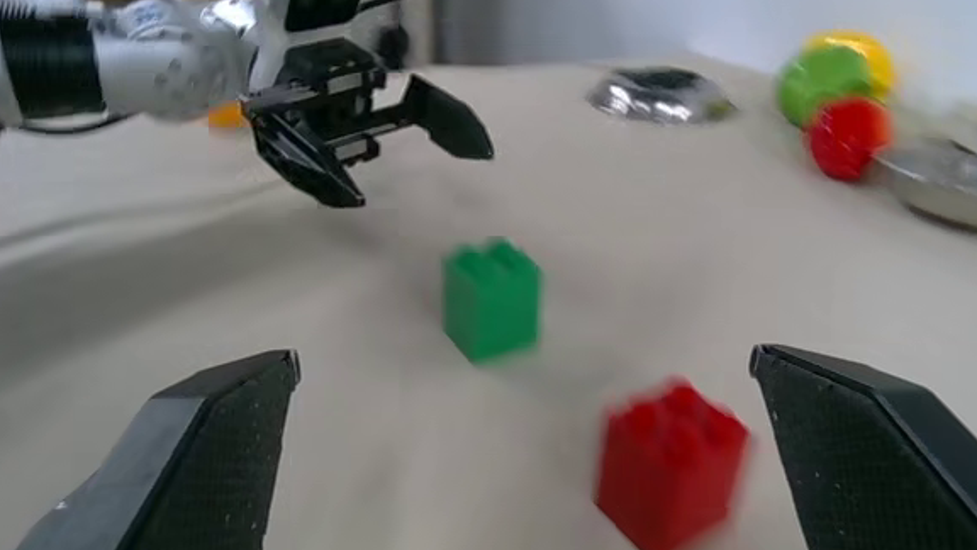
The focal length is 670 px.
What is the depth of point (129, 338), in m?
0.291
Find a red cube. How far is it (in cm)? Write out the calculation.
Pixel: (674, 448)
Edges: (613, 520), (723, 411)
Apparent size = √((723 − 613)² + (520 − 411)²) = 155 px
Real size ≈ 4.6 cm
Distance from the camera = focal length × real size / apparent size = 670 × 4.6 / 155 = 19.9 cm
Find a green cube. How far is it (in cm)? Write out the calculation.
Pixel: (491, 282)
Edges: (492, 240), (492, 359)
Apparent size = 359 − 240 = 119 px
Real size ≈ 5.1 cm
Distance from the camera = focal length × real size / apparent size = 670 × 5.1 / 119 = 28.7 cm
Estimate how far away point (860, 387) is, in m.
0.076
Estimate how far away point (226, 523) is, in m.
0.074
